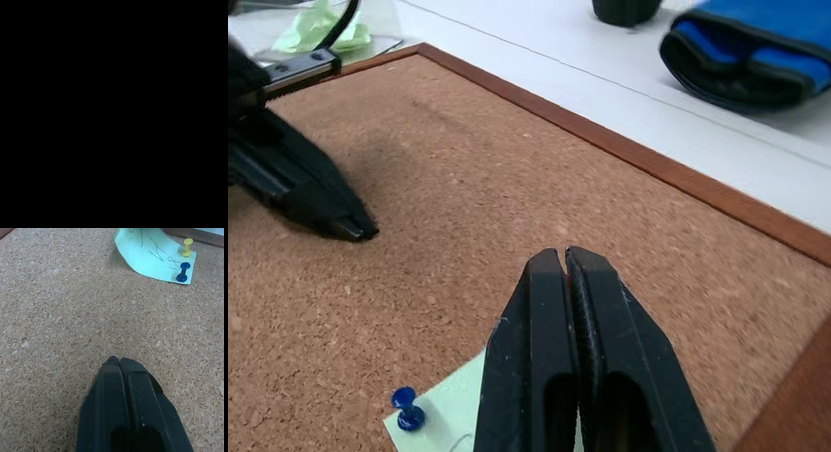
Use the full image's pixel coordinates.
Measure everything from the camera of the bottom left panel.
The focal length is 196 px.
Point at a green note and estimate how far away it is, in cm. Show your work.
Location: (152, 255)
Edge pixels: (115, 245), (195, 261)
Size in pixels = √((195 - 115)² + (261 - 245)²) = 82 px
True size ≈ 6.8 cm
Depth = focal length × true size / size in pixels = 196 × 6.8 / 82 = 16.3 cm
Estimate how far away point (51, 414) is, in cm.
9.1
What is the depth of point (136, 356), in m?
0.110
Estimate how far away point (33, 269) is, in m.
0.145
